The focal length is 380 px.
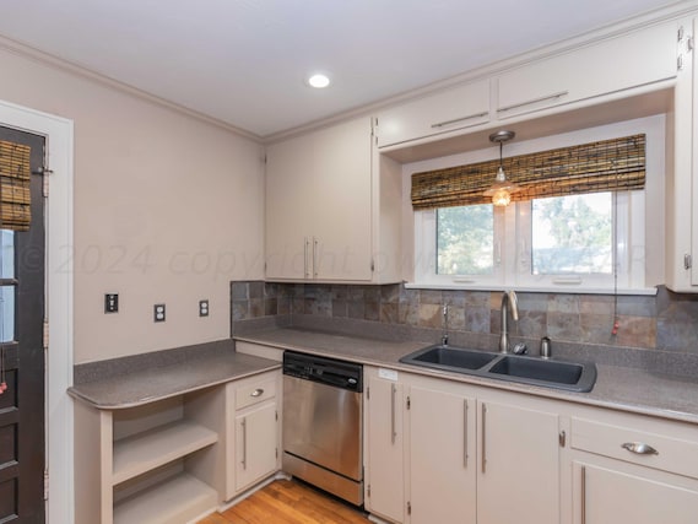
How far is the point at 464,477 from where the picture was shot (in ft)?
6.12

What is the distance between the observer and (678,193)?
1.65 meters

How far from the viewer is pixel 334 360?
2.32m

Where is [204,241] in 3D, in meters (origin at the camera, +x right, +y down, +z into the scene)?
(-1.04, -0.15, 2.67)

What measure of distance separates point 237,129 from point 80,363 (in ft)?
6.21

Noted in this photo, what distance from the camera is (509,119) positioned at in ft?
6.63

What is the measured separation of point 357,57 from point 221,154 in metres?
1.34

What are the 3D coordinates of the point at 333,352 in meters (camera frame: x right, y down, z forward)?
(-0.10, 0.57, 2.35)

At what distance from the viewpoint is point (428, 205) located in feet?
8.72

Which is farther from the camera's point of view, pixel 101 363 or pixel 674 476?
pixel 101 363

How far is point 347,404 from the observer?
224cm

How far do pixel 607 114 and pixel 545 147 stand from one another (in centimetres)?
34

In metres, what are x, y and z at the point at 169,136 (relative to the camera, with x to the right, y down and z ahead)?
(-1.19, -0.83, 2.45)

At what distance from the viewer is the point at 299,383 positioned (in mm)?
2467

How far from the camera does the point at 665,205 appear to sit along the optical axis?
76.2 inches

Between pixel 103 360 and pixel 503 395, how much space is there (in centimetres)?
215

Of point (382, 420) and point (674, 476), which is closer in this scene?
point (674, 476)

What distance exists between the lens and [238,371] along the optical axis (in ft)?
7.72

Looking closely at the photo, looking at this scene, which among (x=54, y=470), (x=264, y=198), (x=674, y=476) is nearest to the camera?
(x=674, y=476)

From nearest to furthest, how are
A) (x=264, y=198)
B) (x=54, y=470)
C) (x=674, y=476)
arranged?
1. (x=674, y=476)
2. (x=54, y=470)
3. (x=264, y=198)

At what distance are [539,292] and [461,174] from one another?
34.4 inches

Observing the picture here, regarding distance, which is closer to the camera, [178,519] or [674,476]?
[674,476]

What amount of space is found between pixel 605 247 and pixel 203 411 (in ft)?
8.41
